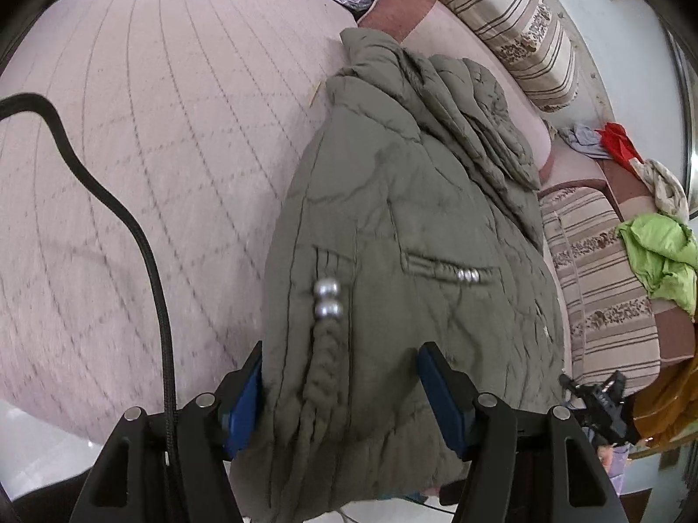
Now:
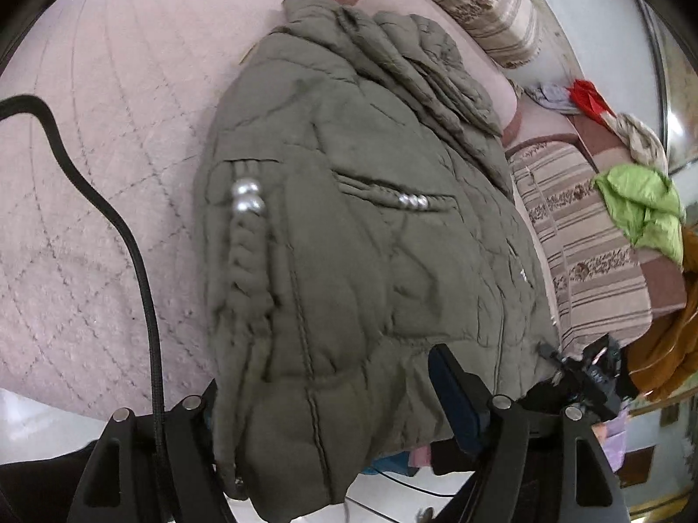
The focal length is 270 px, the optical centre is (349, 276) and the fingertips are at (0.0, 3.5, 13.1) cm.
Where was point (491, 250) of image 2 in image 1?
[522, 311]
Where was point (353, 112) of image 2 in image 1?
[423, 183]
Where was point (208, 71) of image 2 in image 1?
[279, 115]
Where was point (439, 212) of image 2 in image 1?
[486, 284]
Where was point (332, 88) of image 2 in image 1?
[406, 157]
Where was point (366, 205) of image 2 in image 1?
[430, 284]
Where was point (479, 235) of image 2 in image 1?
[515, 300]
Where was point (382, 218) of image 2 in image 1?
[442, 293]
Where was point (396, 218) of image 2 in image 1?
[453, 292]
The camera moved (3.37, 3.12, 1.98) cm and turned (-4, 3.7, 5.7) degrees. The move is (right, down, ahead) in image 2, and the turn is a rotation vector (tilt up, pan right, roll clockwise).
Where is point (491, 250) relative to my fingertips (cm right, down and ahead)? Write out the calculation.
Match in image 1: (522, 311)
Lens distortion: too large to triangulate
Depth by eye ≈ 26.4 cm
Right of the camera ≈ 15.5 cm
Down from the camera ≈ -2.8 cm
From the fingertips = (right, down, depth) − fingertips = (15.5, -2.8, 26.4) − (0.0, 3.5, 13.1) = (15.5, -6.3, 13.3) cm
Would the fingertips close on that exact spot? no
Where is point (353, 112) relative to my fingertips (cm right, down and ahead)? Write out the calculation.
Match in image 1: (423, 183)
Lens distortion: too large to triangulate
Depth by eye ≈ 17.5 cm
Right of the camera ≈ 0.4 cm
Down from the camera ≈ -12.3 cm
From the fingertips = (right, down, depth) − fingertips = (0.4, -12.3, 17.5) − (0.0, 3.5, 13.1) = (0.4, -15.8, 4.4) cm
Would the fingertips close on that exact spot? no
